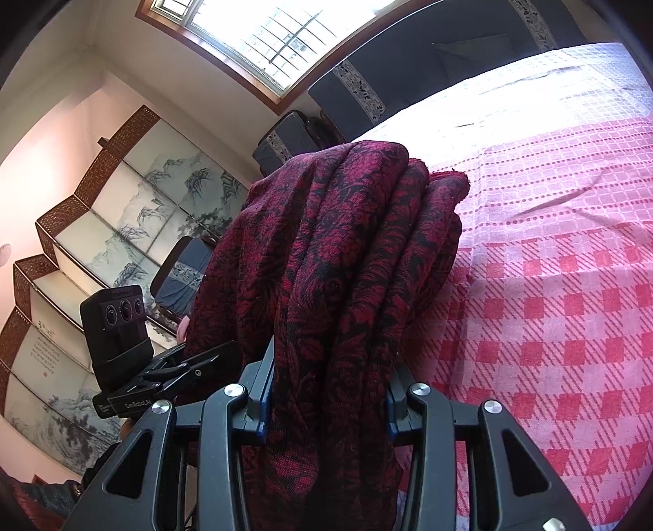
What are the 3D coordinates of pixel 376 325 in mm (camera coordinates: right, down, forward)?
(18, 17, 85)

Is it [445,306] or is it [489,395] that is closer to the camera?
[489,395]

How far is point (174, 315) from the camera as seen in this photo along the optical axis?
1.430m

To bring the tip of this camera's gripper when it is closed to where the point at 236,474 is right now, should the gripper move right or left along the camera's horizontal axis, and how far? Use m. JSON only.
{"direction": "left", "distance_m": 0.024}

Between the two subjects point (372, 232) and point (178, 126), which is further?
point (178, 126)

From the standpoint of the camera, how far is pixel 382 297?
86 millimetres

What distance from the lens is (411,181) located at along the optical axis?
0.312 ft

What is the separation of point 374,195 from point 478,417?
0.291 ft

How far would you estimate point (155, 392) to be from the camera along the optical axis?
12.6 cm

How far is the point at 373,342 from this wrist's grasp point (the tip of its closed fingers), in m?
0.049

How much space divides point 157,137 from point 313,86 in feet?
4.621

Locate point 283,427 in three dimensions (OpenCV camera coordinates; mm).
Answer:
(-17, 58, 83)

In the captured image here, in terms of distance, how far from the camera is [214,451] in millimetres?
50

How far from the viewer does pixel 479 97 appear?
0.875ft

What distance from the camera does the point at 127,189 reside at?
57.63 inches

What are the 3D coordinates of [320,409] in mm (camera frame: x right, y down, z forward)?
(-2, 50, 85)

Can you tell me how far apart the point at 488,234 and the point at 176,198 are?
2163mm

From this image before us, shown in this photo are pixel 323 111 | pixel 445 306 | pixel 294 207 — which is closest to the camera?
pixel 294 207

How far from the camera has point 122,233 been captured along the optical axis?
1499 mm

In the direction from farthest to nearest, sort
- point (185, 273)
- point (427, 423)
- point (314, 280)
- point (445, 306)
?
point (185, 273) → point (445, 306) → point (314, 280) → point (427, 423)

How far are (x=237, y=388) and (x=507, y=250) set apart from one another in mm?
175

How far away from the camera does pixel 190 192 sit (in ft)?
5.858

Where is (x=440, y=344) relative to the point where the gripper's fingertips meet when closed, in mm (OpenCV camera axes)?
(71, 6, 13)

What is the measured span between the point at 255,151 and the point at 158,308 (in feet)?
4.516

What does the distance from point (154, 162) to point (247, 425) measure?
2271 mm

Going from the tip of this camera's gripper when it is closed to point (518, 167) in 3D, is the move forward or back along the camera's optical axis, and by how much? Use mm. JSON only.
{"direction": "forward", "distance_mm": 27}
